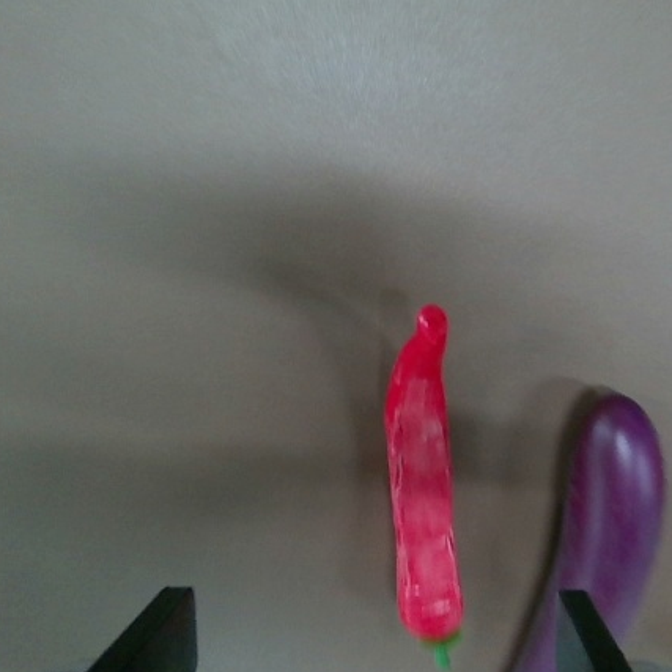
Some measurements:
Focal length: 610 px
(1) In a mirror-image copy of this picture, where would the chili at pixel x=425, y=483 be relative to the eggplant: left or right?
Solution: right
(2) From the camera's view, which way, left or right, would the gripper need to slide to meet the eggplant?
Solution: right
